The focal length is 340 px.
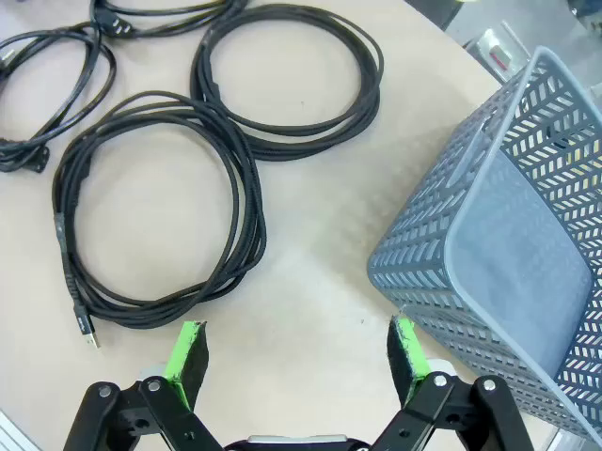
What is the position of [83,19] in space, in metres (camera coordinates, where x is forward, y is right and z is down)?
(0.247, -0.224, -0.221)

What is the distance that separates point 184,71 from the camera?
26.0 cm

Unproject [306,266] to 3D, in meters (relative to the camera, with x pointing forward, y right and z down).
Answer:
(0.258, 0.004, 0.025)

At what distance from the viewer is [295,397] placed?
0.796 feet

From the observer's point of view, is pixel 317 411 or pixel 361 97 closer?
pixel 317 411

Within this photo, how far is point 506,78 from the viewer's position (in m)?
0.94

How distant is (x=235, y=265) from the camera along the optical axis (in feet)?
0.77

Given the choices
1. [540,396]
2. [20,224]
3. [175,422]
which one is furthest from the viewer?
[20,224]

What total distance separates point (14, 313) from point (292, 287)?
239mm

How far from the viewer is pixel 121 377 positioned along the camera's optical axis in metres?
0.22

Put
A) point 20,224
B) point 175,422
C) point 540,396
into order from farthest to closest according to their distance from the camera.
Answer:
point 20,224, point 540,396, point 175,422

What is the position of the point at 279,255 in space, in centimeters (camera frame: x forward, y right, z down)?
(25.5, -1.6, 1.6)

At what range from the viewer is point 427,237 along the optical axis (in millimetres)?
176

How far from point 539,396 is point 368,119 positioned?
0.26m

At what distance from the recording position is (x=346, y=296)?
0.26 m

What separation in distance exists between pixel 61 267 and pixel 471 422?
0.28 metres

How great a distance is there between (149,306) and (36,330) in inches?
4.41

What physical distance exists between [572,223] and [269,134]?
0.34 m

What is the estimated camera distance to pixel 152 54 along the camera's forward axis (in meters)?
0.26

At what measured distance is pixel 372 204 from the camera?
0.28 meters

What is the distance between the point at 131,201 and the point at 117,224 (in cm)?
2.1

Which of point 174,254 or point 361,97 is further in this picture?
point 361,97

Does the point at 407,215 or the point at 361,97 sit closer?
the point at 407,215
